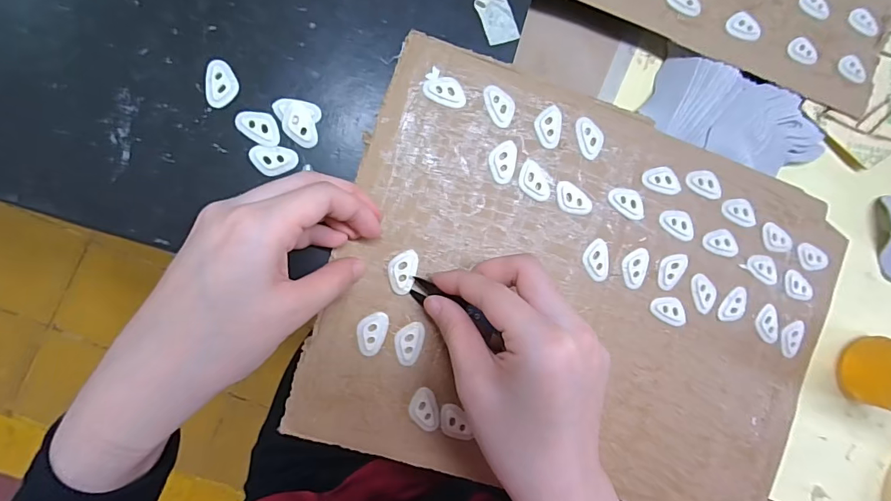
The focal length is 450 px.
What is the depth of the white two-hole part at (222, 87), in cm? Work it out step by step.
Edges: (221, 59), (221, 108)
Physical size ≈ 2.7 cm
Size in the image = 108 - 59 = 49 px
Distance from the camera = focal length · physical size / size in the image = 450 · 2.7 / 49 = 24.8 cm
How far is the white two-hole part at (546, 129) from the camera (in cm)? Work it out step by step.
Edges: (551, 105), (548, 149)
Physical size ≈ 2.7 cm
Size in the image = √((551 - 548)² + (149 - 105)²) = 44 px
Distance from the camera = focal length · physical size / size in the image = 450 · 2.7 / 44 = 27.6 cm
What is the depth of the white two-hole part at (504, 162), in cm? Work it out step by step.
Edges: (508, 140), (500, 184)
Physical size ≈ 2.7 cm
Size in the image = √((508 - 500)² + (184 - 140)²) = 45 px
Distance from the camera = focal length · physical size / size in the image = 450 · 2.7 / 45 = 27.0 cm
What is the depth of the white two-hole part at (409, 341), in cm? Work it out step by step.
Edges: (409, 323), (409, 366)
Physical size ≈ 2.5 cm
Size in the image = 366 - 323 = 43 px
Distance from the camera = focal length · physical size / size in the image = 450 · 2.5 / 43 = 26.2 cm
